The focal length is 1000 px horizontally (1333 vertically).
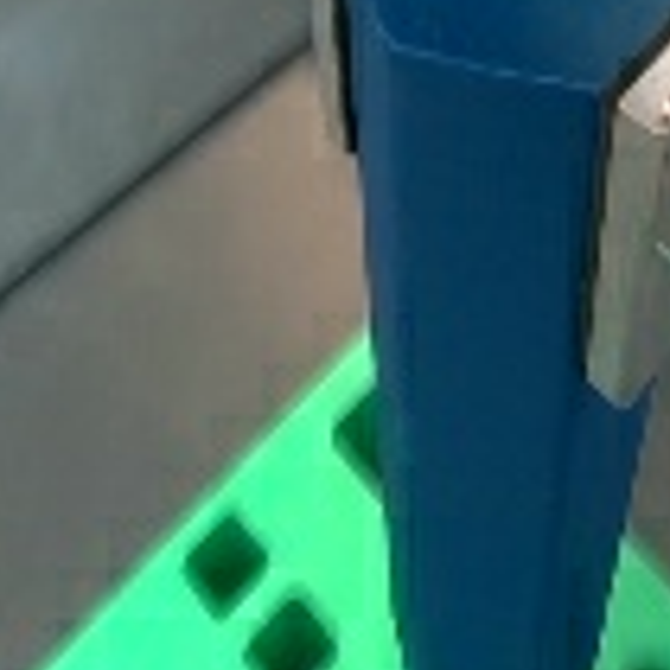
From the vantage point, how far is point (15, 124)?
21.10 inches

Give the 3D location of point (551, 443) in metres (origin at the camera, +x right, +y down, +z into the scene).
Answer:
(0.034, 0.013, 0.154)

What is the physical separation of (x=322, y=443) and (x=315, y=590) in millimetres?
47

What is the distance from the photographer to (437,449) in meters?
0.16

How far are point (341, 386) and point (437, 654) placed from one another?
0.21 metres

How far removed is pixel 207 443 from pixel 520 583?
0.31m

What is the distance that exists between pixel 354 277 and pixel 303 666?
0.17 metres

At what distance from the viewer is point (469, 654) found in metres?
0.20

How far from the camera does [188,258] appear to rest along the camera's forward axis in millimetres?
530

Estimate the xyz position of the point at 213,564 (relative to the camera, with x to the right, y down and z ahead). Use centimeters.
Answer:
(-4.6, 6.7, 39.1)

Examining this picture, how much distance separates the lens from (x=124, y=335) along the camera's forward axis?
1.675ft

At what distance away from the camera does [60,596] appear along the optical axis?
17.57 inches

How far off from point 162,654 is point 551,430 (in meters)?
0.24

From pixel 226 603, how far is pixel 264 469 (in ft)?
0.15

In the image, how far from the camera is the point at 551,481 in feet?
0.52

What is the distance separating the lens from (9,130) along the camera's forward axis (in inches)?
21.06

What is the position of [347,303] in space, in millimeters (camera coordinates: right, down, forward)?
(7, -11, 500)

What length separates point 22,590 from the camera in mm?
450
